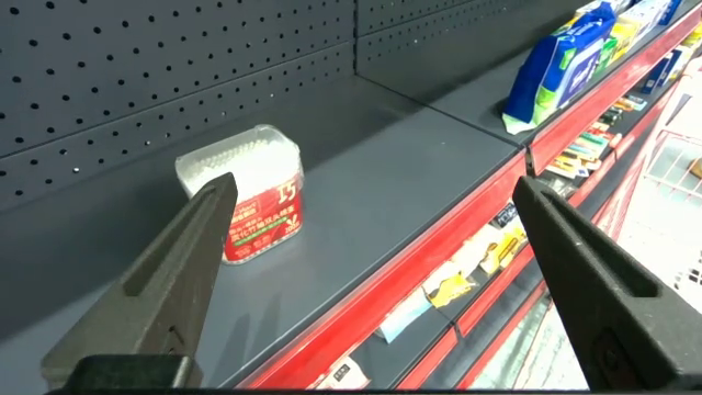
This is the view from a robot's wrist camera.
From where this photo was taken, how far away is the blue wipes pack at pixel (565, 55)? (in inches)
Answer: Looks like 15.5 inches.
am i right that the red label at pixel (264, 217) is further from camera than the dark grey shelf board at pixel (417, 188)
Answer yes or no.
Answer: no
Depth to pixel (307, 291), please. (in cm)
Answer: Roughly 30.4 centimeters.
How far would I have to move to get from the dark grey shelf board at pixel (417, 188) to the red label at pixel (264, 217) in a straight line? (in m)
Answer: Roughly 0.171 meters.
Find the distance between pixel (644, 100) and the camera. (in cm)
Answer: The depth is 134.7 centimeters.
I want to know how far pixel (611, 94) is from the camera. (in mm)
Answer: Looks like 574 millimeters.
